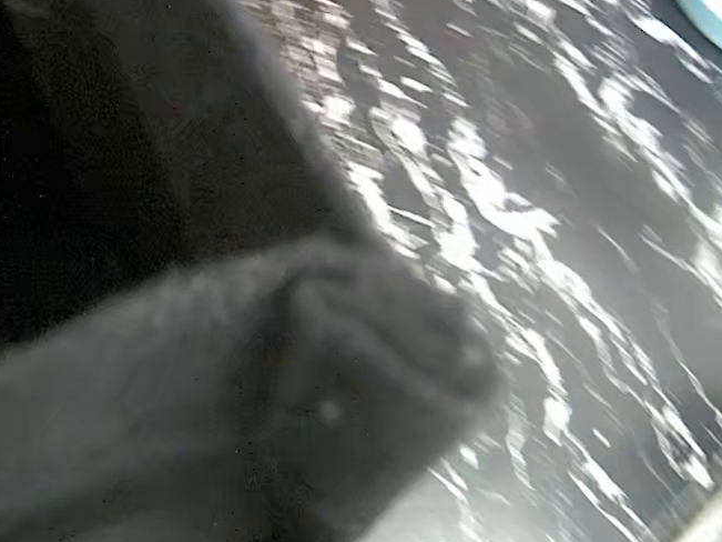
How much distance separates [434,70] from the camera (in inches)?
19.23

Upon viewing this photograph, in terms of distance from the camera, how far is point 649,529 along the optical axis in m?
0.453

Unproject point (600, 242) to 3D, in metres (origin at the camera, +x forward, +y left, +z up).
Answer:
(0.498, -0.151, 0.021)

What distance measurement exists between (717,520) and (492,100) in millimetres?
266

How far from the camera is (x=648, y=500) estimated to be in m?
0.458

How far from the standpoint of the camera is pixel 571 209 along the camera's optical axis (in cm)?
49.7

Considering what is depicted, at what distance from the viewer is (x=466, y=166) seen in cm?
47.7

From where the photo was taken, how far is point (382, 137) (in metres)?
0.459

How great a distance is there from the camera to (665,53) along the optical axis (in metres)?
0.575

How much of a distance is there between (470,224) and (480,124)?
0.225ft

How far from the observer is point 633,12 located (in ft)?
1.891

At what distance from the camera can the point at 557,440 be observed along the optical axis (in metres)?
0.446

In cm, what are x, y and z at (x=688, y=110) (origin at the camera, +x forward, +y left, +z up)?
(56.4, -23.9, 11.4)

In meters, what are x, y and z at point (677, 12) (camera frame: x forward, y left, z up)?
(0.594, -0.247, 0.194)
